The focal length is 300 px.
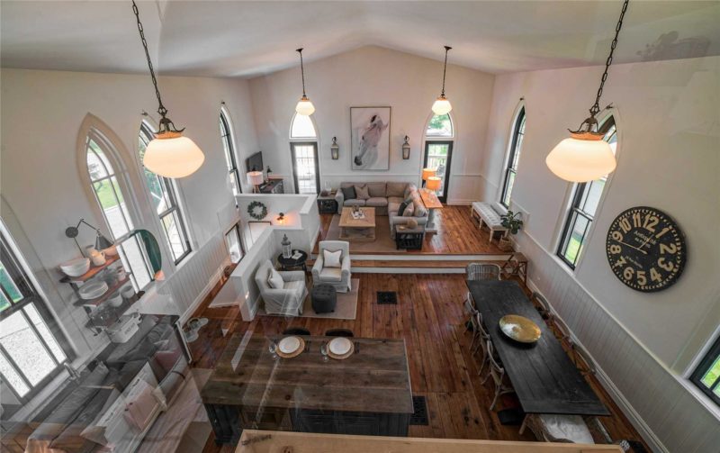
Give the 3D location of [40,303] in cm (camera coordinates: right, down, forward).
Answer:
(-300, 72, 283)

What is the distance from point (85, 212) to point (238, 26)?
2.63 meters

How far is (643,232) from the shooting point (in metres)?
3.24

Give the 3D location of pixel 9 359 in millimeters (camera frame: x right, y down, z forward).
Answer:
(-2923, 1111, 2520)

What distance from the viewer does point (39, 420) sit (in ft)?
8.32

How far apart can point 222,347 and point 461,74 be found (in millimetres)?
8019

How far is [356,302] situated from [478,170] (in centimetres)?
558

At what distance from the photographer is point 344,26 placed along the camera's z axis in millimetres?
4770

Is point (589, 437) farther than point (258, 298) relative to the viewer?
No

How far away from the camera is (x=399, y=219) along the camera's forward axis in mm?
6508

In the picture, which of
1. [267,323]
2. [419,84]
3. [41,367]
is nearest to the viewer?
[41,367]

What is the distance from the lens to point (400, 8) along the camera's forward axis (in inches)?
141

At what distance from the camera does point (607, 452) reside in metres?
1.33

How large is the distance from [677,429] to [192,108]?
304 inches

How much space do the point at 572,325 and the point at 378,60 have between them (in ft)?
23.3

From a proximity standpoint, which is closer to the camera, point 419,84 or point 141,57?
point 141,57

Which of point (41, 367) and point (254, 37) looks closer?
point (41, 367)

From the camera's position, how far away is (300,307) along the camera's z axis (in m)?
5.07

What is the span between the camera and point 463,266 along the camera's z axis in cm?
616

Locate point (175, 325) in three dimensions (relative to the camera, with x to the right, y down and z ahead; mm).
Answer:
(-2433, 1308, 3994)

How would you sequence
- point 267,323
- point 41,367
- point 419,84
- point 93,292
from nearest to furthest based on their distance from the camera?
point 41,367 → point 93,292 → point 267,323 → point 419,84

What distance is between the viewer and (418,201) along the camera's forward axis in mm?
7156

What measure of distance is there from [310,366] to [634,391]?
11.9ft
